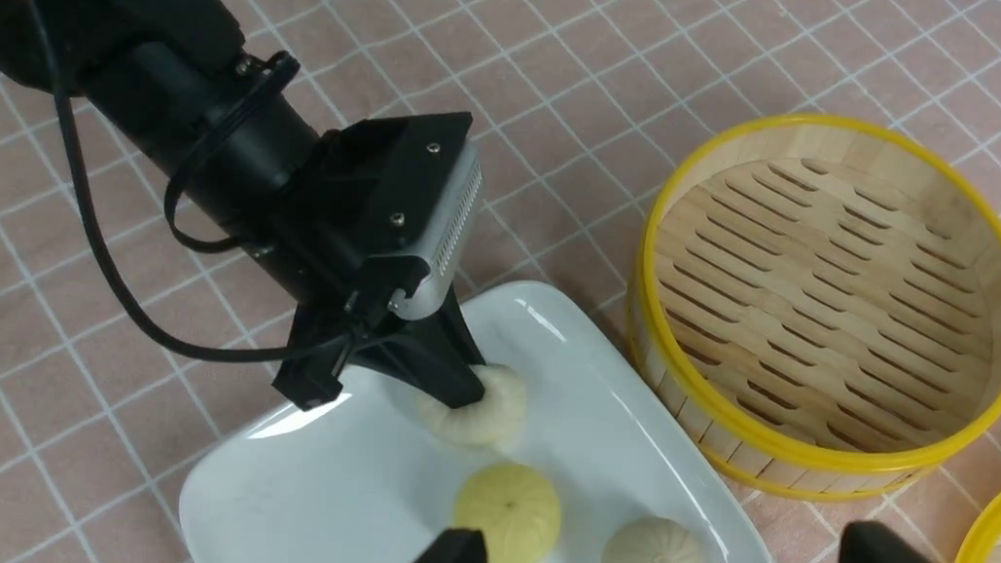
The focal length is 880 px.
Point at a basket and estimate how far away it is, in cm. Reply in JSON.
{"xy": [829, 301], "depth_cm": 53.1}
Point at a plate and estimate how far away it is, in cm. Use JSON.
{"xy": [315, 504], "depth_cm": 46.4}
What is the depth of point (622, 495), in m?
0.48
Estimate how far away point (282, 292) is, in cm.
52.0
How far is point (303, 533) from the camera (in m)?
0.46
